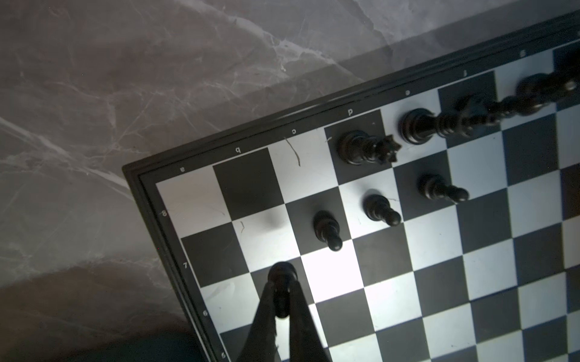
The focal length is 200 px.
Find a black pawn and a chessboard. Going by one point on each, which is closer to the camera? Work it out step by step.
Black pawn: pixel (379, 211), depth ≈ 12.0 cm
Chessboard: pixel (458, 284), depth ≈ 14.4 cm
Depths: 12.0 < 14.4
Closer to the camera: black pawn
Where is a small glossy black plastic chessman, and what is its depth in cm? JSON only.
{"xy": [282, 300], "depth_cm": 8.6}
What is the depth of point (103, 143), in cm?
13.9
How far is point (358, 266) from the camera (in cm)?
13.8
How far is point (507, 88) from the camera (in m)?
0.123
